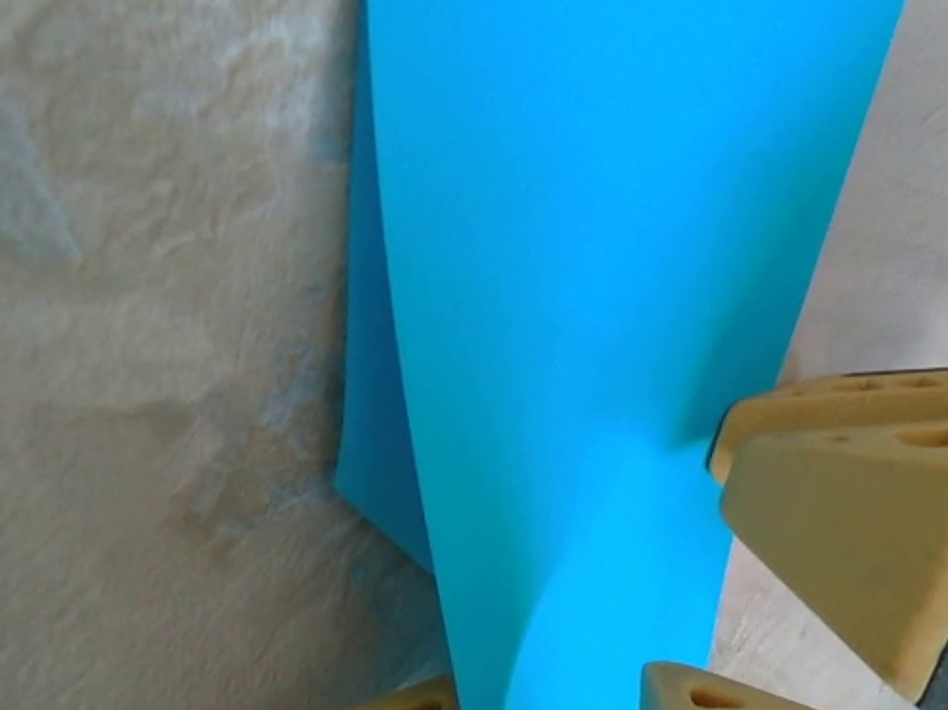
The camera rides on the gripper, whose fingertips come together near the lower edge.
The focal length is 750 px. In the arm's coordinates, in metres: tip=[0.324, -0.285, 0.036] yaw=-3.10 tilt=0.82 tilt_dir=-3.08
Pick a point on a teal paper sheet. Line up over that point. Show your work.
Teal paper sheet: at (613, 153)
Spot straight below the gripper: (489, 645)
Gap right in the image ≈ 0.025 m
Gap up in the image ≈ 0.062 m
Image right, in the arm's axes = (cos(yaw), sin(yaw)) = (cos(-3.10), sin(-3.10)) = (-0.999, -0.042)
Image up, in the arm's axes = (-sin(yaw), cos(yaw)) = (0.042, -0.999)
Move = gap right × image right + gap up × image up = 0.025 × (-0.999, -0.042) + 0.062 × (0.042, -0.999) = (-0.022, -0.063) m
Goal = tip + move = (0.324, -0.285) + (-0.022, -0.063) = (0.302, -0.348) m
Length of the move = √((-0.022)² + (-0.063)²) = 0.067 m
Lined up to begin with (within 0.02 m)? 0.067 ≥ 0.02, so no
